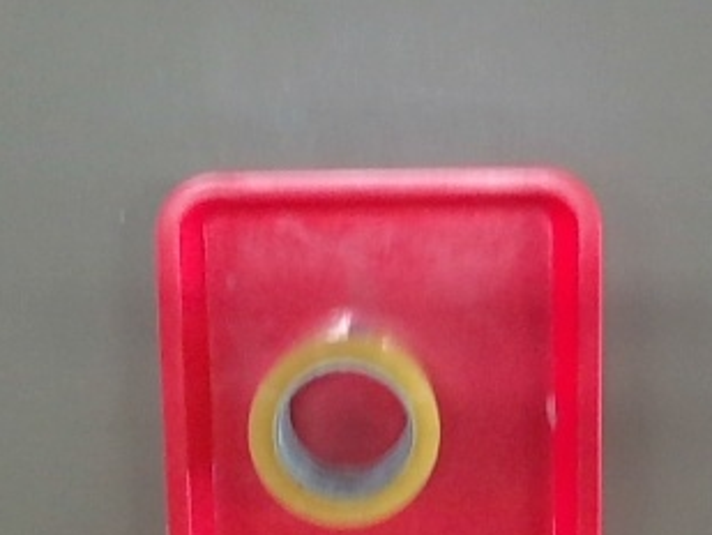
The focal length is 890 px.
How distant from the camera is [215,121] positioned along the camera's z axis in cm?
56.1

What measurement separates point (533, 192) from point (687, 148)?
0.348ft

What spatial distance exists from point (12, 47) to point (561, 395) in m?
0.406

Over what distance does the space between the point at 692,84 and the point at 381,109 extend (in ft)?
0.639

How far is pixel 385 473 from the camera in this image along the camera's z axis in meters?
0.541

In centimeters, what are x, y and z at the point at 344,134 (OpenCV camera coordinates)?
(-0.6, -8.3, 55.7)

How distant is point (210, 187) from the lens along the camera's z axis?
536 mm

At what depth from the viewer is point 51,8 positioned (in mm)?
560

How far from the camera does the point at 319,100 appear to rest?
0.556 m

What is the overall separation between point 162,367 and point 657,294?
311 millimetres

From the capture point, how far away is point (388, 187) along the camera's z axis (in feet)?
1.766

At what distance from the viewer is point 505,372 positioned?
1.852 feet

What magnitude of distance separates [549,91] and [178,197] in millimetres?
235

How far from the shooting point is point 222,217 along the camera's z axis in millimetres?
563

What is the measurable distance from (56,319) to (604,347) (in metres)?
0.349

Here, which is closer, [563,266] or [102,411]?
[563,266]

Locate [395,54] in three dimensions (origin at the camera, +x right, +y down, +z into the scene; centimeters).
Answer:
(2.5, -13.2, 55.1)

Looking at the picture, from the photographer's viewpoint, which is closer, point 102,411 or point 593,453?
point 593,453

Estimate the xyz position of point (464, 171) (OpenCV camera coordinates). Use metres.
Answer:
(0.066, -0.058, 0.535)

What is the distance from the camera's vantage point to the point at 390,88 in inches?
21.78
